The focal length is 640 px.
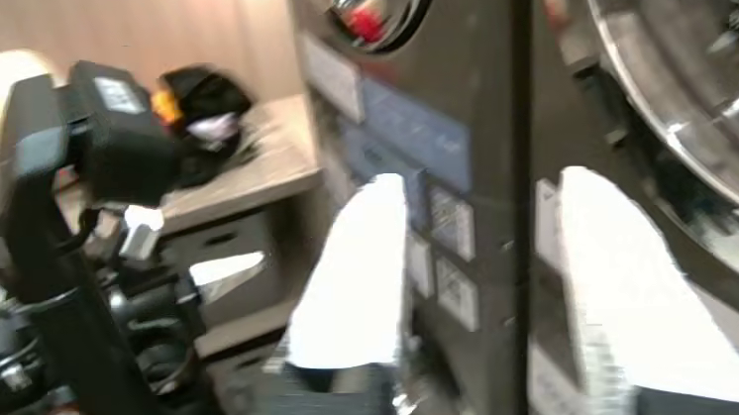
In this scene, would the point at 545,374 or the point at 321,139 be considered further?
the point at 321,139

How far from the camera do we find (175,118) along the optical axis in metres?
1.558

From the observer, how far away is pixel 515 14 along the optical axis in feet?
2.218

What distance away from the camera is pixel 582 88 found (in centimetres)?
54.3

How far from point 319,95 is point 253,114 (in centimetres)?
68.0

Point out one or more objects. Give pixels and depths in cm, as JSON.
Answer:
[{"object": "counter", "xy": [250, 164], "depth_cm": 161.1}]

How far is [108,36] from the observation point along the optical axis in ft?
5.819

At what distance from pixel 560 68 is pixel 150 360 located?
48.7 cm

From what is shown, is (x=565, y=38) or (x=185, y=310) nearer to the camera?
(x=565, y=38)

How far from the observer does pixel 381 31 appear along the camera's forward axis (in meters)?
0.892

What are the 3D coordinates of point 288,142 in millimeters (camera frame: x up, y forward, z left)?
(167, 1670, 200)

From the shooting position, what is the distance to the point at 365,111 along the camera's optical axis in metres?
1.033

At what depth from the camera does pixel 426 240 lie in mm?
977

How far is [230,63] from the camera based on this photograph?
1926 millimetres

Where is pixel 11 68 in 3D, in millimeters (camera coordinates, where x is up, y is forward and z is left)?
(319, 1564, 816)

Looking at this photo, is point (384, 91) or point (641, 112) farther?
point (384, 91)

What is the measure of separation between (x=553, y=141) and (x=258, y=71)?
1.499m

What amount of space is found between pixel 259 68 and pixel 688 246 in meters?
1.661
